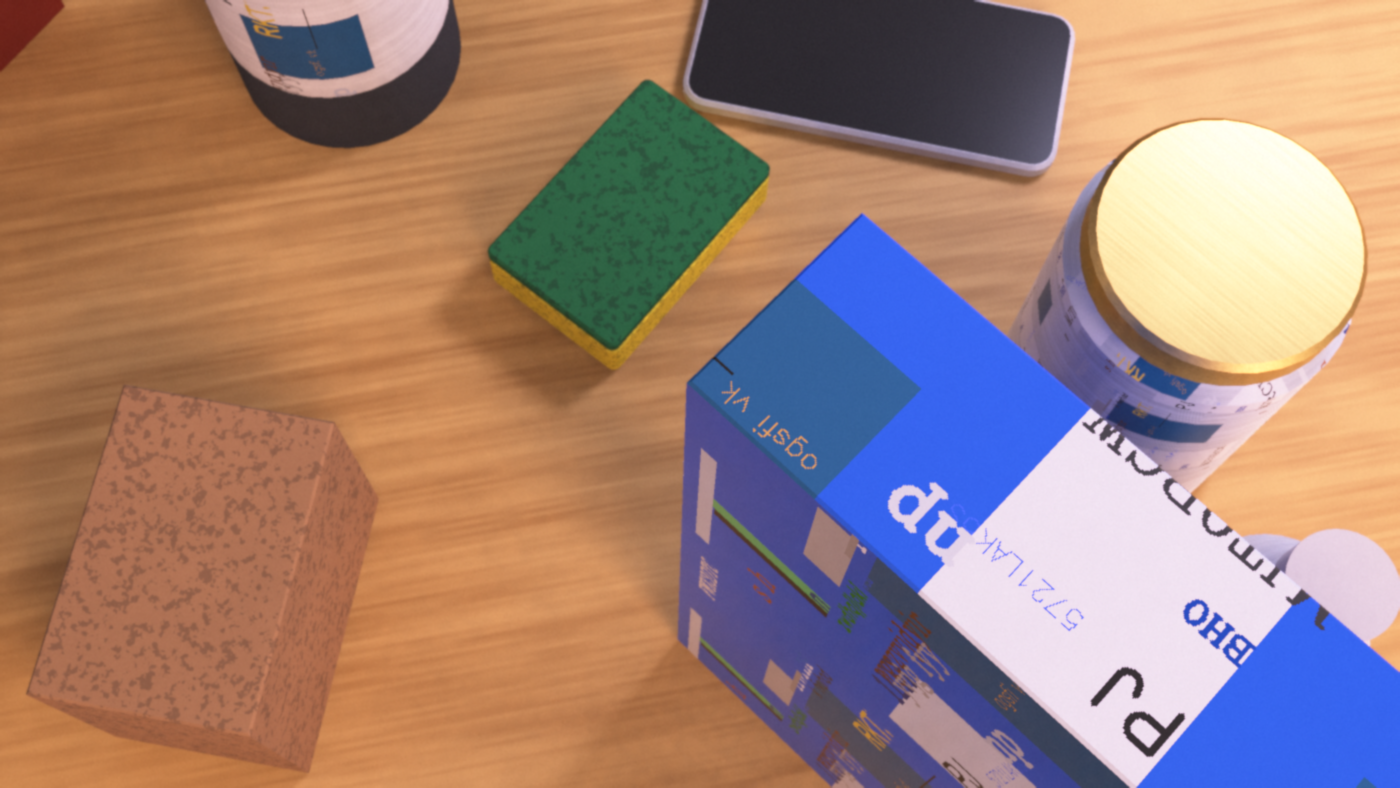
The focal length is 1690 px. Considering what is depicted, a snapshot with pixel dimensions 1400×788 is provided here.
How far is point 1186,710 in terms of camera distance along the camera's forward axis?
0.33 meters

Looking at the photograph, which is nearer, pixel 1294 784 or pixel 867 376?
pixel 1294 784

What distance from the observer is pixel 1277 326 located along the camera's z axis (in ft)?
1.58

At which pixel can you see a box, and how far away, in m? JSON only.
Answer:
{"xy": [209, 580], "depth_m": 0.512}

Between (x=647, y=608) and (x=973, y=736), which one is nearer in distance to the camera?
(x=973, y=736)

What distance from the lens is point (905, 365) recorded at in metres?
0.35

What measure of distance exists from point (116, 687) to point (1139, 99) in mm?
441

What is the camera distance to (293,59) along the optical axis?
0.60 metres

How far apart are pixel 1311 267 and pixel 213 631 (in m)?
0.34

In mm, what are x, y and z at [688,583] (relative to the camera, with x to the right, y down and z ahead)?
(-3, 57, 505)

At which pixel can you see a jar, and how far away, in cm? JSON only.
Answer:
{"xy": [1197, 288], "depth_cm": 48.5}

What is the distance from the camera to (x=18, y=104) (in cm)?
66.4

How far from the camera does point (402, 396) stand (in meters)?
0.63

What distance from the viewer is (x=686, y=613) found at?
545mm

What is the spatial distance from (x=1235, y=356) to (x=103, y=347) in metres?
0.41

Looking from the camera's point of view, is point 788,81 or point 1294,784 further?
point 788,81

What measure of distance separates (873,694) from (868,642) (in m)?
0.04

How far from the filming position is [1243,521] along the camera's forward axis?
617 mm

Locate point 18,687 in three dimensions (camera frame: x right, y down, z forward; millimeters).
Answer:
(-238, 102, 588)
